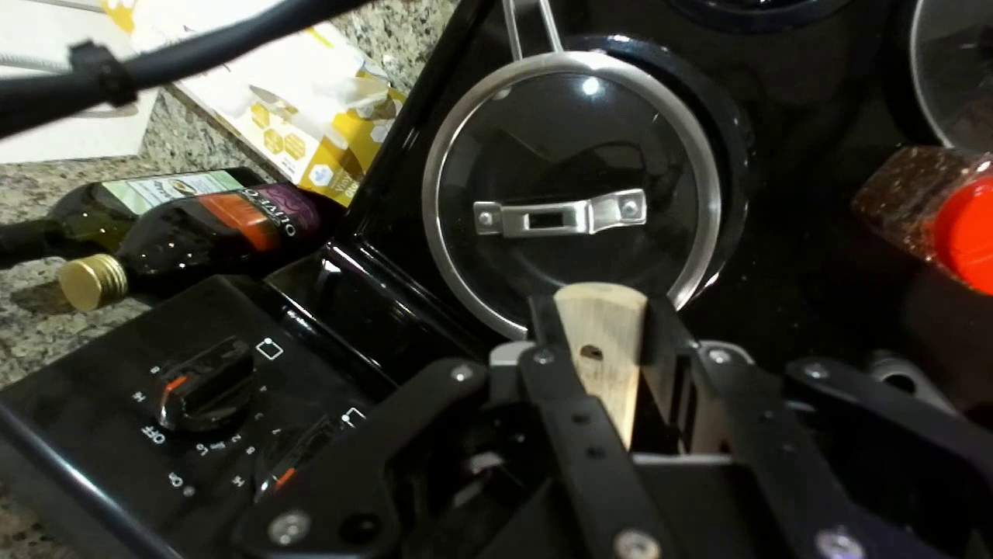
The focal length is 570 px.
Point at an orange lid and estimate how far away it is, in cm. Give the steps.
Location: (963, 223)
Edge pixels: (963, 188), (963, 280)
Apparent size = 280 − 188 = 92 px
Physical size ≈ 4.3 cm
Depth = focal length × physical size / apparent size = 570 × 4.3 / 92 = 26.6 cm
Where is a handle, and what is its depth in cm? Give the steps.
Location: (611, 210)
Edge pixels: (476, 222), (646, 209)
Apparent size = √((646 − 476)² + (222 − 209)²) = 170 px
Physical size ≈ 9.8 cm
Depth = focal length × physical size / apparent size = 570 × 9.8 / 170 = 32.9 cm
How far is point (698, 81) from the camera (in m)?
0.407
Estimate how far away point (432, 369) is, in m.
0.122
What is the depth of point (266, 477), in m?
0.313
